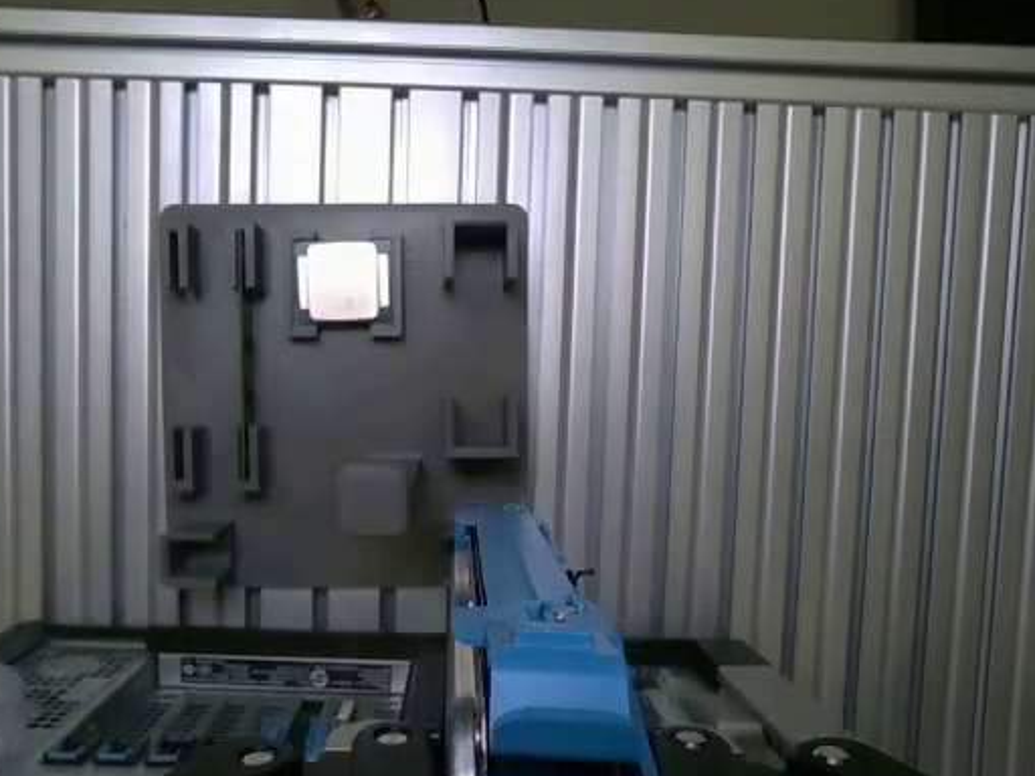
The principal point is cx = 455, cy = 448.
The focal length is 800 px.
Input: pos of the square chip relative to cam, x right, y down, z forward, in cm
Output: (-6.0, -8.9, 43.2)
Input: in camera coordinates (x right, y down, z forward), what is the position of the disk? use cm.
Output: (0.9, 2.9, 11.4)
